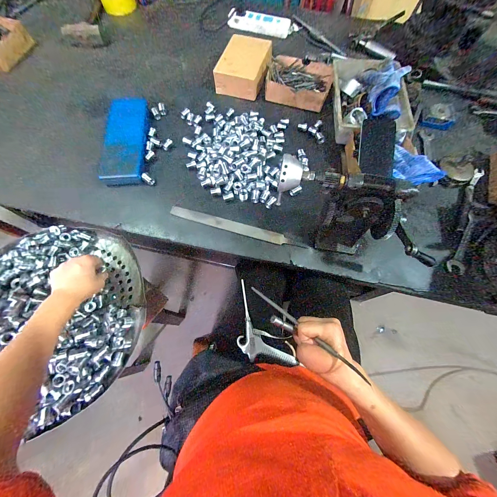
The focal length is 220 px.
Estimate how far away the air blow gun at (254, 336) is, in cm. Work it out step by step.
Opposite edges: (241, 285), (299, 363)
Real span ≈ 20.3 cm
Span in the image = √((299 - 241)² + (363 - 285)²) = 97 px
Distance = focal length × real span / span in the image = 220 × 20.3 / 97 = 46.0 cm
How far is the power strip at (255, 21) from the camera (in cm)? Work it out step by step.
Opposite edges: (228, 17), (291, 29)
Real span ≈ 21.1 cm
Span in the image = √((291 - 228)² + (29 - 17)²) = 64 px
Distance = focal length × real span / span in the image = 220 × 21.1 / 64 = 72.5 cm
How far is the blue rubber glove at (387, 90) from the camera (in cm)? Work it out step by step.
Opposite edges: (393, 60), (393, 119)
Real span ≈ 14.4 cm
Span in the image = 119 - 60 = 59 px
Distance = focal length × real span / span in the image = 220 × 14.4 / 59 = 53.7 cm
